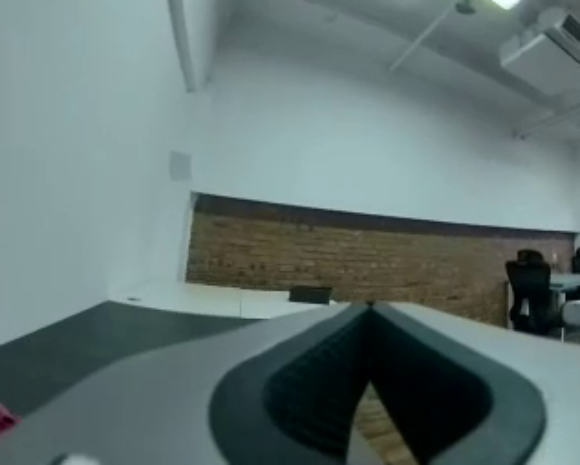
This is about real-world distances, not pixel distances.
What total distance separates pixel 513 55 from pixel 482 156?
49.63 inches

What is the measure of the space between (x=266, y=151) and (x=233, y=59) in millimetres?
845

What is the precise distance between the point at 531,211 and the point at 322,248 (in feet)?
8.935

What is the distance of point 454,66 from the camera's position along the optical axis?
6.945ft

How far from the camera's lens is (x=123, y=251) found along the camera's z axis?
1.327 m

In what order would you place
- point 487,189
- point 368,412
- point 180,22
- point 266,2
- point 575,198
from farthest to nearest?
point 575,198, point 487,189, point 266,2, point 368,412, point 180,22

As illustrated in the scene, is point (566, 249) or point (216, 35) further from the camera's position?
point (566, 249)

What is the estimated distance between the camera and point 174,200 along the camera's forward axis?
75.00 inches

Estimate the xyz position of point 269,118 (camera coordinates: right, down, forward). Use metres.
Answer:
(-0.187, -0.892, 2.109)

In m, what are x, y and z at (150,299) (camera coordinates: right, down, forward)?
(-0.665, 0.329, 1.350)

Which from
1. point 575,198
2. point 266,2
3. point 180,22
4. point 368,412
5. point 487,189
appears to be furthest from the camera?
point 575,198

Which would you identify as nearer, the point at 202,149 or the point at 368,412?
the point at 368,412

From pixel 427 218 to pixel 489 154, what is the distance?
1.257 m

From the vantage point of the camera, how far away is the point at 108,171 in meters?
1.033

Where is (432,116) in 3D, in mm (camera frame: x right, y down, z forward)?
(1431, -1169, 2392)

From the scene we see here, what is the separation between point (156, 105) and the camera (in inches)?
52.89

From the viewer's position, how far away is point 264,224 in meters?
2.211

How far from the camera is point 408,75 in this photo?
2.362 metres

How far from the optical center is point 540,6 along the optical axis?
1.199 m

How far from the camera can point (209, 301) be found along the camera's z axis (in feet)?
4.957

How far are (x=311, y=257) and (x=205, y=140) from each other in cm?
120.8

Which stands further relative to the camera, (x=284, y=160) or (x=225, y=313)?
(x=284, y=160)

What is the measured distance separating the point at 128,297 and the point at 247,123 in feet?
4.719
